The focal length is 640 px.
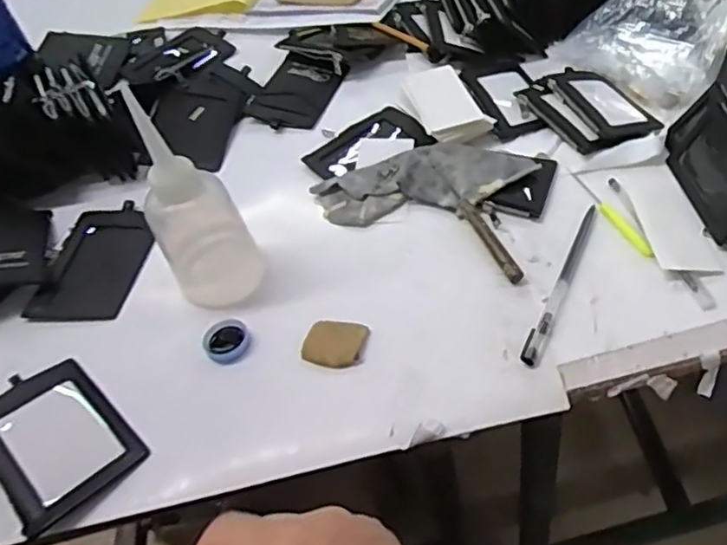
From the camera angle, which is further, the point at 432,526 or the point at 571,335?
the point at 432,526

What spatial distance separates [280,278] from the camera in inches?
21.24

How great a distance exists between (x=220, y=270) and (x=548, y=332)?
10.40 inches

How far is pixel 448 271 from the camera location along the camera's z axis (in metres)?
0.50

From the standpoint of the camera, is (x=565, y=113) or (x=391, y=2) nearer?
(x=565, y=113)

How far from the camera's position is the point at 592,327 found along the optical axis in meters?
0.45

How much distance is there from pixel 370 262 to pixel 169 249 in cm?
15.5

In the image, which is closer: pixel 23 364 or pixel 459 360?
pixel 459 360

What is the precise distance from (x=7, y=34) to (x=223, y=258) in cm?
35.3

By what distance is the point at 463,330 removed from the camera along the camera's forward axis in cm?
46.9

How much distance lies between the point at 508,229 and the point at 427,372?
0.14 m

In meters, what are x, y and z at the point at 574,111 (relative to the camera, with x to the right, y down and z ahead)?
(0.202, -0.155, 0.578)

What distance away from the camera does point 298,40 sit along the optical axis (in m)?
0.73

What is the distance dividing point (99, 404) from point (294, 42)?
1.394ft

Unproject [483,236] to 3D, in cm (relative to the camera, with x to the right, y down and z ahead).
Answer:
(9.8, -2.9, 50.6)

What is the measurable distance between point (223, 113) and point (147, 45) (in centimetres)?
19.3

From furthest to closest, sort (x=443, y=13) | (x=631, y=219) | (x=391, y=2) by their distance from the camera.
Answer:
(x=391, y=2) → (x=443, y=13) → (x=631, y=219)

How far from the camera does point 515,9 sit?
2.115ft

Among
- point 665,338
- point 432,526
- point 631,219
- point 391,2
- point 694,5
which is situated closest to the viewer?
point 665,338

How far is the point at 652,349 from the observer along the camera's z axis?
0.43 meters

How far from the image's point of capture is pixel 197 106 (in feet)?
2.18

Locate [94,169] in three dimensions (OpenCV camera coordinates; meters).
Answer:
(-0.240, -0.099, 0.630)

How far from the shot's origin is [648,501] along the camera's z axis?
3.526ft
